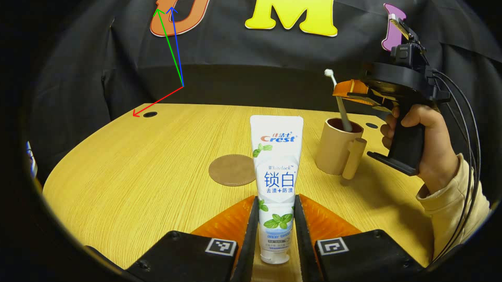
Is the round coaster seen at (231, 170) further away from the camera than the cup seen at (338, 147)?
Yes.
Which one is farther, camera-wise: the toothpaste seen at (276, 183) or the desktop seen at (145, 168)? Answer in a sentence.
The desktop is farther.
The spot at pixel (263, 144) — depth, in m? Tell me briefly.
0.113 m from the camera.
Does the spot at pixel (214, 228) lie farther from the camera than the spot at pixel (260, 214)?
No.
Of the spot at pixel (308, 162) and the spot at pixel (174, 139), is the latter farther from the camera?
Yes.
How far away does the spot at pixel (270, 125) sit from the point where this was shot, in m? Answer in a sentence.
It's about 0.110 m away.
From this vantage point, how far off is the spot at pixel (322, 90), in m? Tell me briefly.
Maybe 0.548 m.
